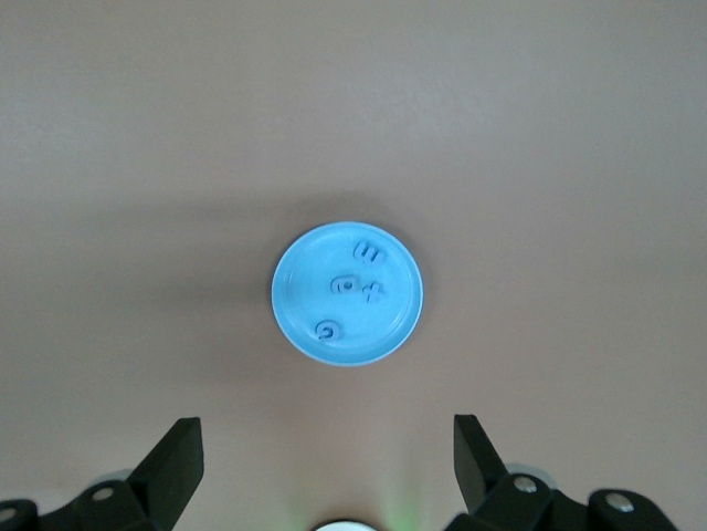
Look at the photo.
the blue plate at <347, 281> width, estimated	19.6 centimetres.
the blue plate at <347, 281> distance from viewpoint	57.1 centimetres.
